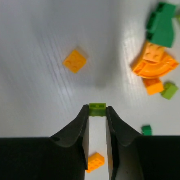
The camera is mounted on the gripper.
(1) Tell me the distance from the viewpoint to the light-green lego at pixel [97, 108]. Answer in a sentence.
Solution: Measured from the camera, the light-green lego at pixel [97, 108] is 5 inches away.
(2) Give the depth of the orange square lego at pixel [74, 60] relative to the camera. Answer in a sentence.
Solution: The picture puts the orange square lego at pixel [74, 60] at a depth of 6 inches.
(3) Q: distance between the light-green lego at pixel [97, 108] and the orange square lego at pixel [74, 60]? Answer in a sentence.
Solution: The straight-line distance between the light-green lego at pixel [97, 108] and the orange square lego at pixel [74, 60] is 2 inches.
